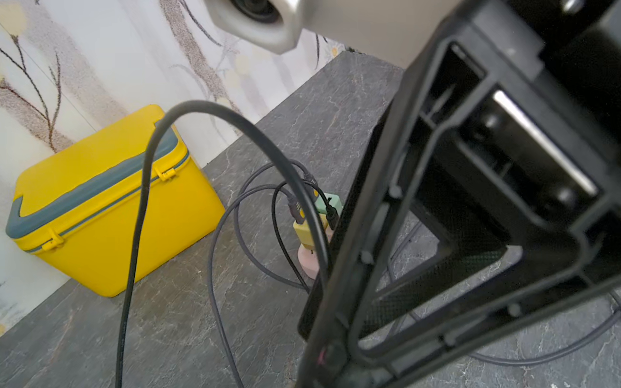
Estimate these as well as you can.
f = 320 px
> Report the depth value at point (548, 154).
It's 5.8 cm away.
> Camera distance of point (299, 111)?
Point (299, 111) sits about 68.3 cm away.
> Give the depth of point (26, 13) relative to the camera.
45.4 cm.
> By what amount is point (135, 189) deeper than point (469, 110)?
Point (135, 189) sits 36.0 cm further back.
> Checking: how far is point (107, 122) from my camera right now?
Around 55.2 cm.
